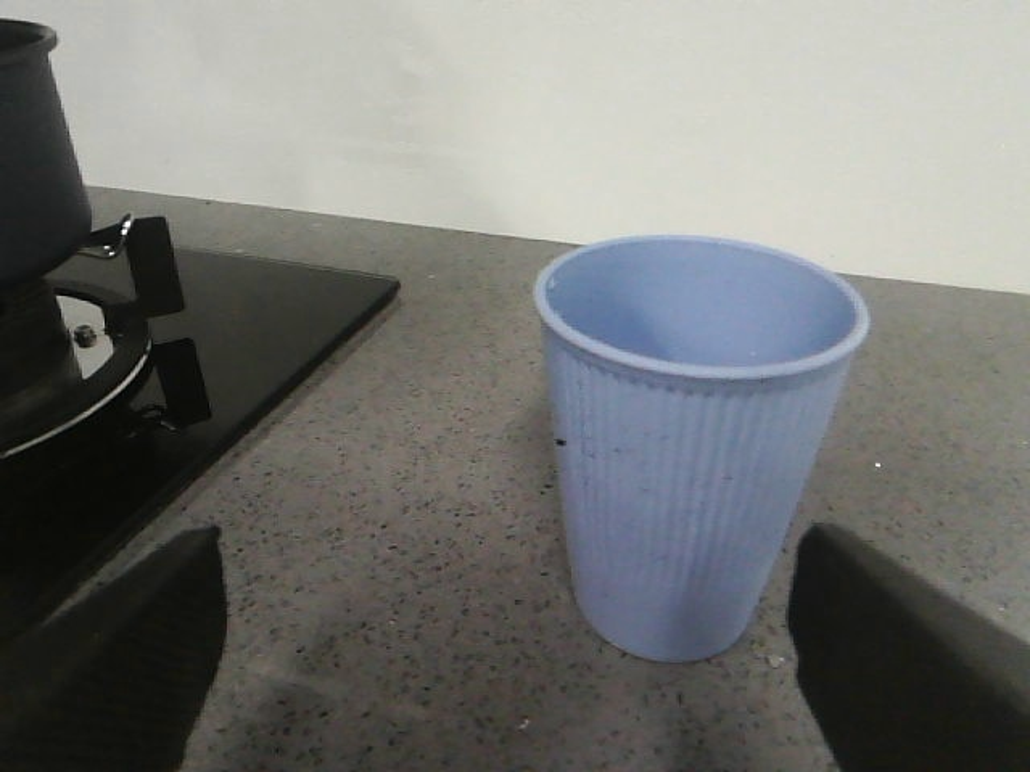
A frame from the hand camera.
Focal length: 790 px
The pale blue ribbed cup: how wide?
About 69 millimeters.
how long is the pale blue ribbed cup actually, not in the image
About 121 millimeters.
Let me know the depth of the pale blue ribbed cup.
About 250 millimeters.
